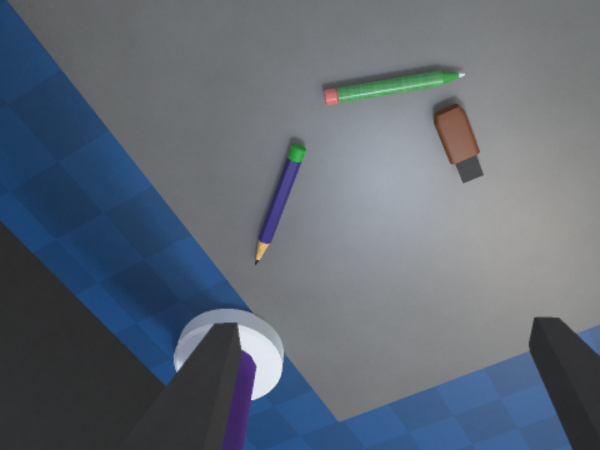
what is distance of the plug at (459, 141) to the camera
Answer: 13.7in
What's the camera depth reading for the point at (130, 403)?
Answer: 29.3in
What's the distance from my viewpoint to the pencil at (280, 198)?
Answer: 14.9in
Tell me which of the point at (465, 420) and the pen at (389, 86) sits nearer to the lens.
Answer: the pen at (389, 86)
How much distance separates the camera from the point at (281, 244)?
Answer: 16.1in
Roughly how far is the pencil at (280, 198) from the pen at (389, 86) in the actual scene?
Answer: 4.2in
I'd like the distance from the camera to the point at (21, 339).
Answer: 25.2in
